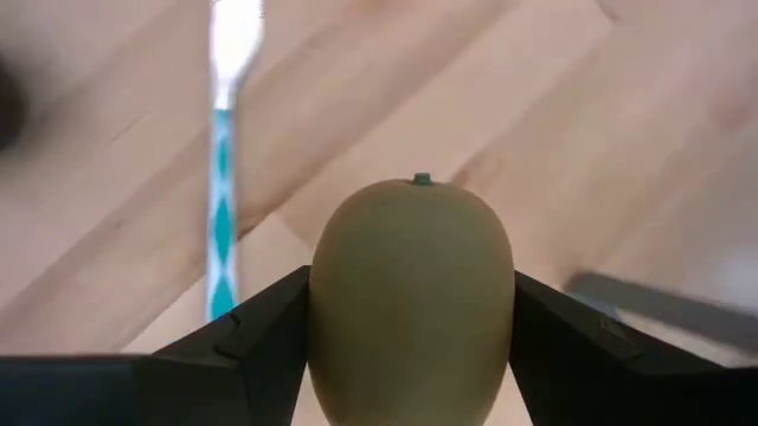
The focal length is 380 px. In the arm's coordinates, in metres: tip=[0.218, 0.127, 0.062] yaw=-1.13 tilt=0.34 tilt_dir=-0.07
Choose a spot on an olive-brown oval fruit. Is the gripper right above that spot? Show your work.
Olive-brown oval fruit: at (415, 288)
Spot straight below the gripper: (412, 279)
Error right in the picture ≈ -0.008 m
Error up in the picture ≈ 0.006 m, after correcting for the viewing angle (in raw pixels, the point is below the landing spot)
Picture right, in the arm's axes = (cos(yaw), sin(yaw)) = (cos(-1.13), sin(-1.13)) = (0.427, -0.904)
Picture up, in the arm's axes = (-sin(yaw), cos(yaw)) = (0.904, 0.427)
Move = error right × picture right + error up × picture up = -0.008 × (0.427, -0.904) + 0.006 × (0.904, 0.427) = (0.002, 0.010) m
Goal = tip + move = (0.218, 0.127) + (0.002, 0.010) = (0.220, 0.137) m
Length of the move = √(0.002² + 0.010²) = 0.010 m
Lined up (within 0.02 m)? 0.010 < 0.02, so yes
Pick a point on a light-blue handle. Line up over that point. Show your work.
Light-blue handle: at (222, 218)
Spot straight below the gripper: (412, 279)
Error right in the picture ≈ -0.066 m
Error up in the picture ≈ 0.013 m
Picture right, in the arm's axes = (cos(yaw), sin(yaw)) = (cos(-1.13), sin(-1.13)) = (0.427, -0.904)
Picture up, in the arm's axes = (-sin(yaw), cos(yaw)) = (0.904, 0.427)
Move = error right × picture right + error up × picture up = -0.066 × (0.427, -0.904) + 0.013 × (0.904, 0.427) = (-0.016, 0.065) m
Goal = tip + move = (0.218, 0.127) + (-0.016, 0.065) = (0.202, 0.192) m
Length of the move = √((-0.016)² + 0.065²) = 0.067 m
Lined up before the move (within 0.02 m)? 0.067 ≥ 0.02, so no
